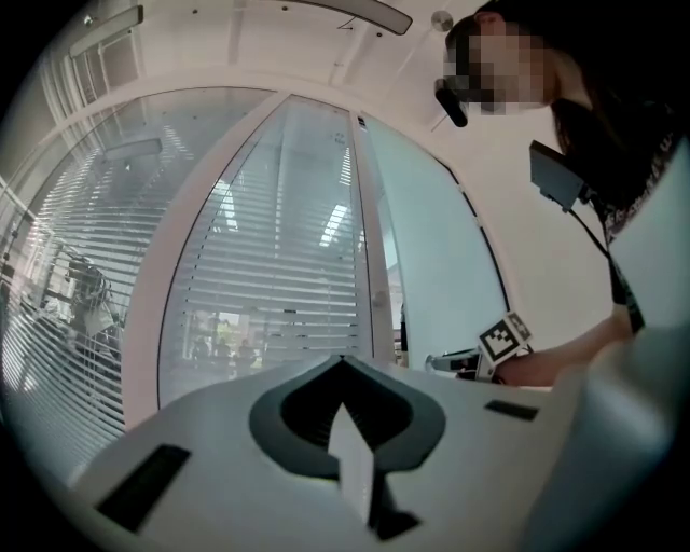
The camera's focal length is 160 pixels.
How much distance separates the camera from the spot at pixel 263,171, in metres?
0.371 m.

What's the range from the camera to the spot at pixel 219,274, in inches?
10.1 in.

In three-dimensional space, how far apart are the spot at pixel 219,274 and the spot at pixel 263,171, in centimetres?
30.3 cm.

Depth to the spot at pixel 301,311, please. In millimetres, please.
295 mm.

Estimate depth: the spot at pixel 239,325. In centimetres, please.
24.8 cm.

